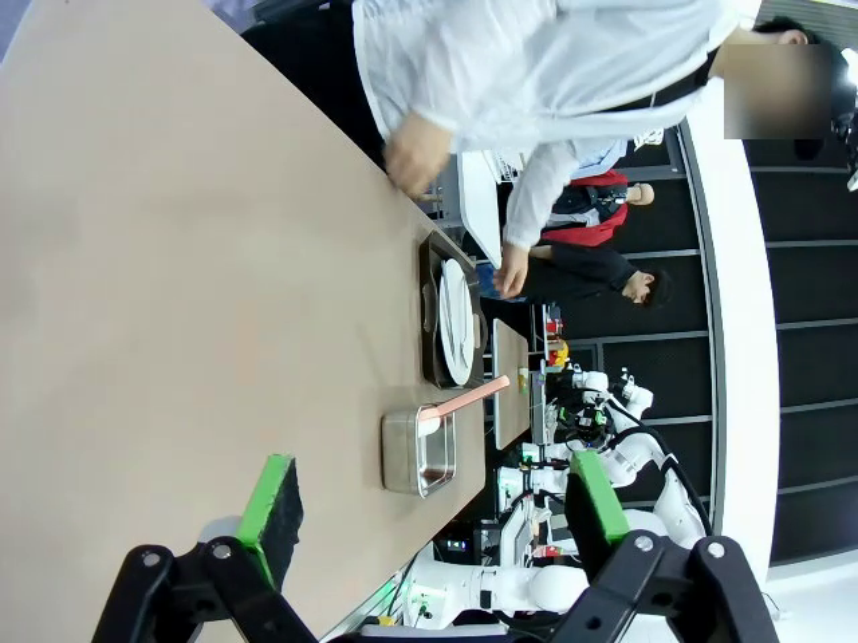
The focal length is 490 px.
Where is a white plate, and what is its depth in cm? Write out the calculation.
Position in the image: (460, 300)
Opposite edges: (451, 260), (460, 384)
Size in pixels = √((460 − 451)² + (384 − 260)²) = 124 px
Physical size ≈ 24.8 cm
Depth = focal length × physical size / size in pixels = 490 × 24.8 / 124 = 98.0 cm
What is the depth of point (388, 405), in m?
0.663
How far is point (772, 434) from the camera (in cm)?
367.9
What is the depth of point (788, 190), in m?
3.803
